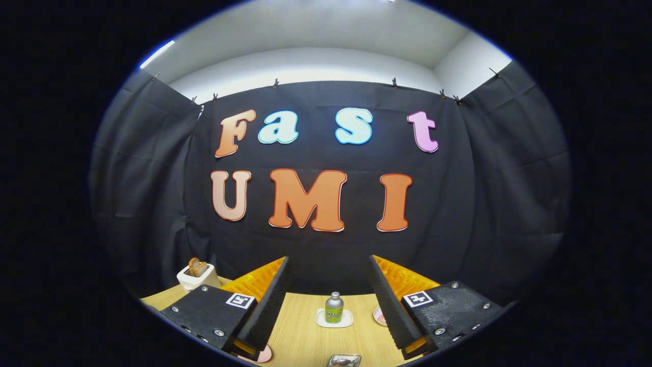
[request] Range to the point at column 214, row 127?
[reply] Around 32.0 inches.
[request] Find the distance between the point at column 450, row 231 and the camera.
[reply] Around 25.0 inches.
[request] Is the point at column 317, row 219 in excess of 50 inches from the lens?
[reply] No.
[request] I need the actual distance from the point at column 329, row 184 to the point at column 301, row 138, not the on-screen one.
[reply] Around 11.3 inches.
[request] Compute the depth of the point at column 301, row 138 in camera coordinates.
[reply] Around 29.5 inches.
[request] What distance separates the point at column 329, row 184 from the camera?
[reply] Around 28.4 inches.
